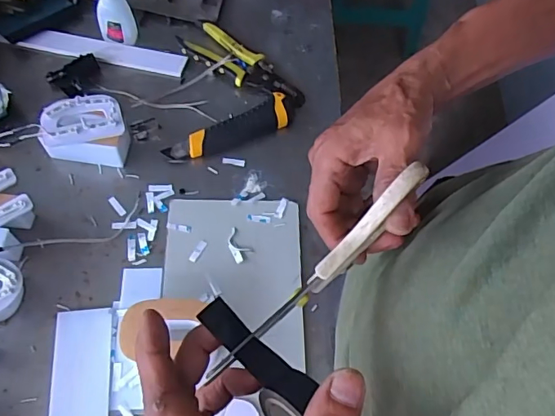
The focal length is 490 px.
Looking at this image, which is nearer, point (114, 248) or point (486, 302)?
point (486, 302)

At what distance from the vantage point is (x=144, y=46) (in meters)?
0.625

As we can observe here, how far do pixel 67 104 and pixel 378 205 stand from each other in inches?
15.16

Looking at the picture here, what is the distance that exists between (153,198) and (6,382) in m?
0.221

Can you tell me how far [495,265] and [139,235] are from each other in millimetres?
363

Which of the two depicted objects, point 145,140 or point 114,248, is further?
point 145,140

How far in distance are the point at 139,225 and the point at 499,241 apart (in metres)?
0.369

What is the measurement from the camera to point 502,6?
1.138 feet

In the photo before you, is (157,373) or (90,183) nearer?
(157,373)

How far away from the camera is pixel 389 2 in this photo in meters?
1.885

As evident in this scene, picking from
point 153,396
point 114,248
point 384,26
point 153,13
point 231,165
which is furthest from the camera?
point 384,26

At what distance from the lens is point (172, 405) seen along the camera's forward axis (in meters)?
0.233

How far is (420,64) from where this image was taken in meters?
0.341

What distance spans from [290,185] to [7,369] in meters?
0.332

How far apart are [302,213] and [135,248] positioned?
0.593 feet

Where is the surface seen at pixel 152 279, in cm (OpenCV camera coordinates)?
(-12.5, 7.2, 49.3)

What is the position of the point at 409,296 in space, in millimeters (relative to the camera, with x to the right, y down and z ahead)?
(78, 53, 293)

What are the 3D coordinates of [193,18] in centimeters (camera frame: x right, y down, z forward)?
(-11.0, -25.0, 64.7)

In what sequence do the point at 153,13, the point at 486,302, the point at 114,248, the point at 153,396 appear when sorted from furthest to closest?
the point at 153,13, the point at 114,248, the point at 486,302, the point at 153,396

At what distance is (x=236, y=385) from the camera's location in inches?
11.16

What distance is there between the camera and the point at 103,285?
0.490 metres

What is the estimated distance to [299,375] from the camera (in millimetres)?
254

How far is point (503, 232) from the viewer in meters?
0.265
